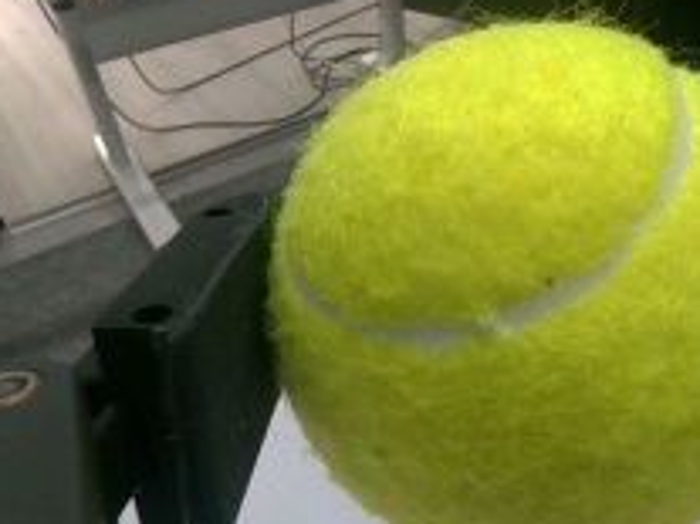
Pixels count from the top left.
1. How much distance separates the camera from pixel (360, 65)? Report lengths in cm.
220.7 cm
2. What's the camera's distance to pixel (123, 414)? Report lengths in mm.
82 mm
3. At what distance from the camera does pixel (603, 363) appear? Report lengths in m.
0.071 m
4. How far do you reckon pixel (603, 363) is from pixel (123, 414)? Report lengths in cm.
5.1 cm
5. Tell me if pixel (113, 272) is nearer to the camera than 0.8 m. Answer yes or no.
No
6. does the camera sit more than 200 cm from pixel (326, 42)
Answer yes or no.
Yes
